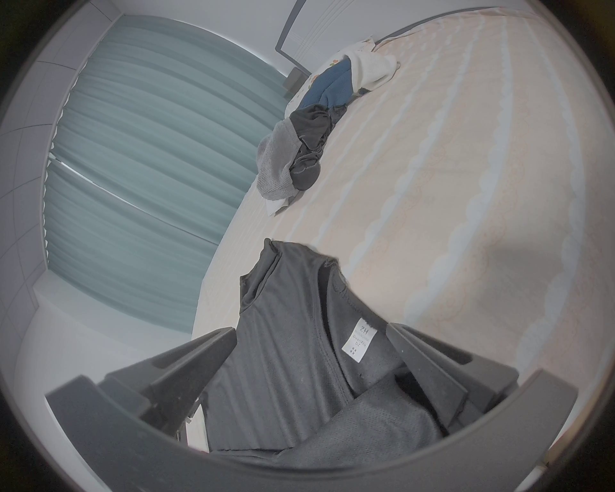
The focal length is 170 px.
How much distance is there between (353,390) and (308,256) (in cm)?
14.9

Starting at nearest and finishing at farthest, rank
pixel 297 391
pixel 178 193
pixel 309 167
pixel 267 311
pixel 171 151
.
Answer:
pixel 297 391 < pixel 267 311 < pixel 309 167 < pixel 171 151 < pixel 178 193

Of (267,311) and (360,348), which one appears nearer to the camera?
(360,348)

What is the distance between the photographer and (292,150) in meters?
0.328

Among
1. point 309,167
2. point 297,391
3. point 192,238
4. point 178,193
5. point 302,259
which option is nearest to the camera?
point 297,391

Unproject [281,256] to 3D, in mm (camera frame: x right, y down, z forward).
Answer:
(-43, 18, 280)

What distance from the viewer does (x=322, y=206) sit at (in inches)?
9.97

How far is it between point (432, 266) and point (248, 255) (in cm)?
43.7

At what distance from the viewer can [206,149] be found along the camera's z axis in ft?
3.739

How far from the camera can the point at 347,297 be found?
0.153 meters

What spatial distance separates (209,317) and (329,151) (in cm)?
73.9

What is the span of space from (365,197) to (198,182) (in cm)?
154.8

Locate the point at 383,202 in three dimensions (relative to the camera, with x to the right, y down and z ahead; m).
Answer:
(0.081, -0.046, 0.164)

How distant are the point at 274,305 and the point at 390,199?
0.684 ft

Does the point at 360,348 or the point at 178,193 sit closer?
the point at 360,348

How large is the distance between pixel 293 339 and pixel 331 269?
9.2 centimetres

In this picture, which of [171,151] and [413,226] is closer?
[413,226]

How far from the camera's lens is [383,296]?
127 mm

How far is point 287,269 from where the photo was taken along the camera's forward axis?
246 millimetres

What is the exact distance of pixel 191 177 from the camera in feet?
3.926

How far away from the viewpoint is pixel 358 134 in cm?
25.7

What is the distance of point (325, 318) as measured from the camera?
0.163 meters

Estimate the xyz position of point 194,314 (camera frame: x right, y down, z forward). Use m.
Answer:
(-1.496, 0.897, 1.837)
